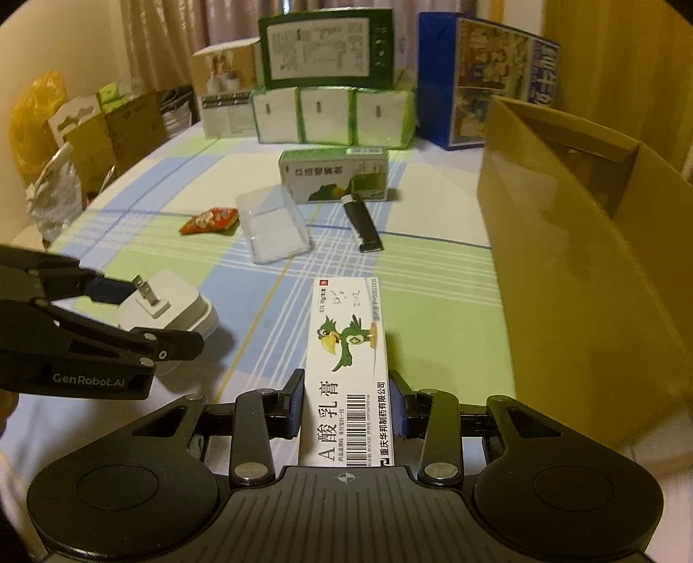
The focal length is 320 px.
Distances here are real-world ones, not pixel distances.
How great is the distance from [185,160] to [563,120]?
571 millimetres

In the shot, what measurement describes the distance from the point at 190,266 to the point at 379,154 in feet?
0.733

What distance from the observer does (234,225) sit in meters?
0.338

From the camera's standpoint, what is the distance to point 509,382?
7.78 inches

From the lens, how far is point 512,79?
0.397m

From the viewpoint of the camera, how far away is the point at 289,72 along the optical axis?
401 millimetres

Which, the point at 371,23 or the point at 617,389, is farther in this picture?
the point at 371,23

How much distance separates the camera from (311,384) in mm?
129

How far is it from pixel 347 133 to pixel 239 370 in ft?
1.314

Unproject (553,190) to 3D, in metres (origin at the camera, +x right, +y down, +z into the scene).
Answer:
(0.116, -0.061, 0.147)

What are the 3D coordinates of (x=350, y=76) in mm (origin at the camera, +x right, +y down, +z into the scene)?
(8, -325, 393)

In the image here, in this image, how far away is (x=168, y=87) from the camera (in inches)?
53.64

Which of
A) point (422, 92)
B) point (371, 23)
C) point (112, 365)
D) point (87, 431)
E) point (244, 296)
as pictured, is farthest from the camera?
point (422, 92)

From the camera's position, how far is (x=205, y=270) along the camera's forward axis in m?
0.288

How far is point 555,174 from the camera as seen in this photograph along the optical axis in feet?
0.469

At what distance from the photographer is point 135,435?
62 millimetres

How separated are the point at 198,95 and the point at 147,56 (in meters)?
1.521

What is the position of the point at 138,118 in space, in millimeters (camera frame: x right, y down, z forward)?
(-843, -737, 973)

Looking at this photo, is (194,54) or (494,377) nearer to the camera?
(494,377)

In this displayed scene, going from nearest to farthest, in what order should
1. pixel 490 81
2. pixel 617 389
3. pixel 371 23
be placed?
pixel 617 389, pixel 371 23, pixel 490 81

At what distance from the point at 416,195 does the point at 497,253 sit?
13.5cm

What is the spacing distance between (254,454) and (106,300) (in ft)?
0.639
